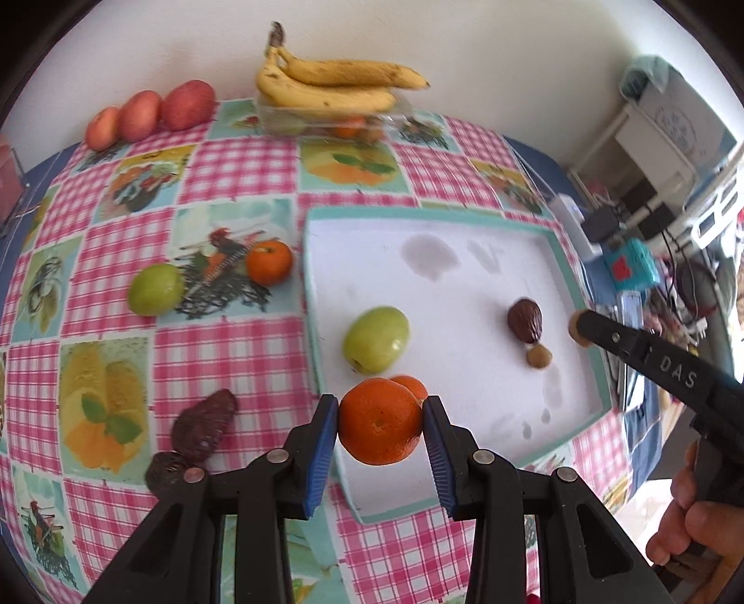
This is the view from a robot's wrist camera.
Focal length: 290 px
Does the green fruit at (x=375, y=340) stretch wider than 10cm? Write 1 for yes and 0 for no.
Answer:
0
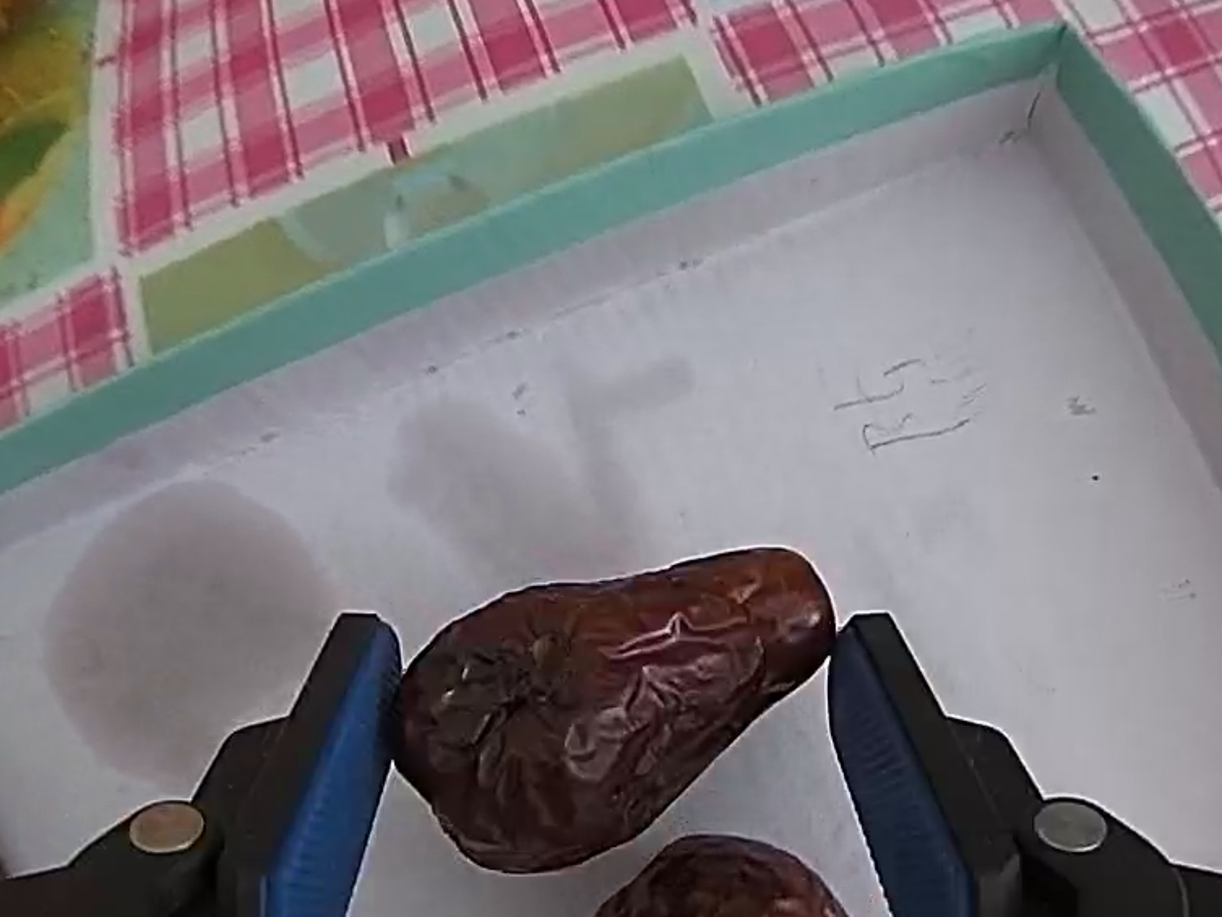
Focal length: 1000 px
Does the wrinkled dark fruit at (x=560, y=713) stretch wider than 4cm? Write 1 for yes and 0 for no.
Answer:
0
